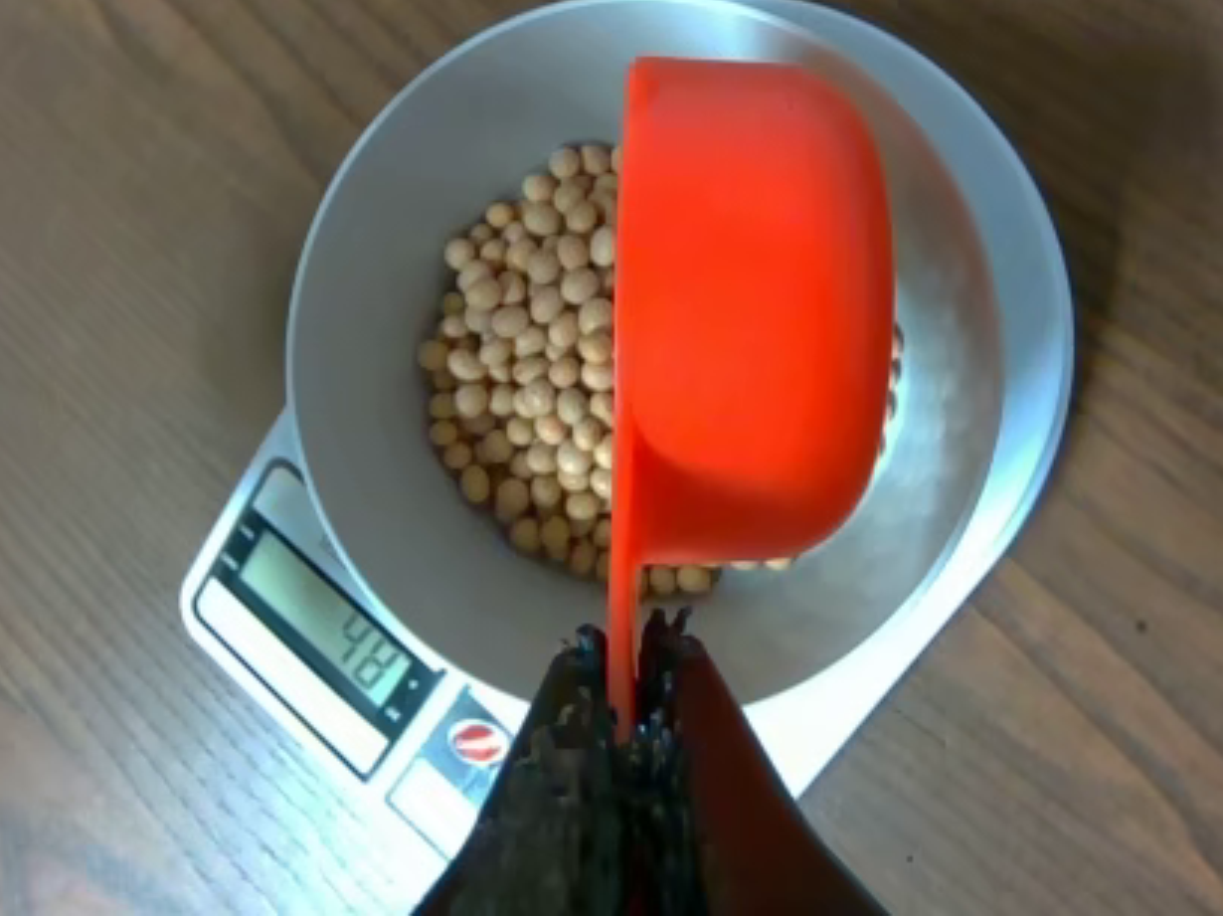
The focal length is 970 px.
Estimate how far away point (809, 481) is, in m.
0.092
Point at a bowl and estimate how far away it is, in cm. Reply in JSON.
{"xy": [523, 93], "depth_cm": 17.5}
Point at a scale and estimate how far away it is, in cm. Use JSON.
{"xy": [395, 720], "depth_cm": 23.9}
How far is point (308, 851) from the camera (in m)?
0.266
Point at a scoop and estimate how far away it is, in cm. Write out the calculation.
Position in the image: (753, 299)
Edge pixels: (619, 396), (881, 403)
Apparent size = √((881 - 619)² + (403 - 396)²) = 262 px
Actual size ≈ 2.6 cm
Depth = focal length · actual size / apparent size = 970 · 2.6 / 262 = 9.6 cm
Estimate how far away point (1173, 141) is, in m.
0.209
